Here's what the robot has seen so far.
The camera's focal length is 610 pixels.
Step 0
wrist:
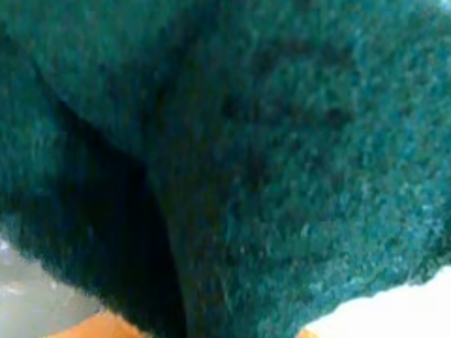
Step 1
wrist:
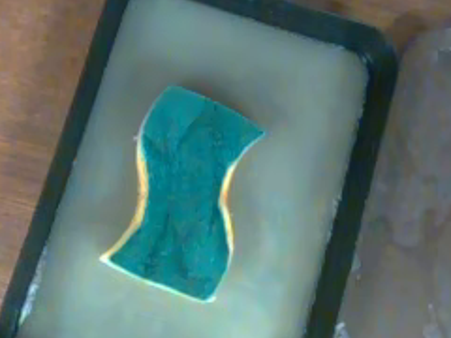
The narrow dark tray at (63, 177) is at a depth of 38.2 centimetres.
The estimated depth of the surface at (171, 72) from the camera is 40.1 centimetres.
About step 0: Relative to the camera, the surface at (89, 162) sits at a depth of 7.6 centimetres.
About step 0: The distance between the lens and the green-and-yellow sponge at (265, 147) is 6.5 centimetres.
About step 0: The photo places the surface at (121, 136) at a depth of 7.5 centimetres.
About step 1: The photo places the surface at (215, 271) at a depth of 35.8 centimetres.
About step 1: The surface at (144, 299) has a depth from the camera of 38.7 centimetres.
